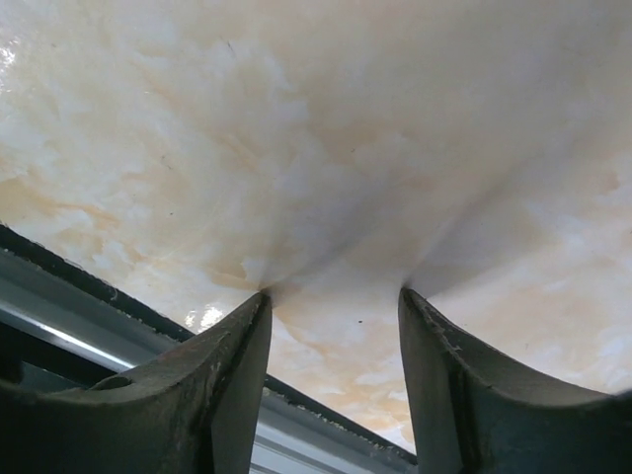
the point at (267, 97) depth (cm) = 10.2
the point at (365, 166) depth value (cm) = 11.3
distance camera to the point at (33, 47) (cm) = 9.7
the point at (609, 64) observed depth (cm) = 9.2
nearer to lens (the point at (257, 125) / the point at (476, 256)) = point at (257, 125)
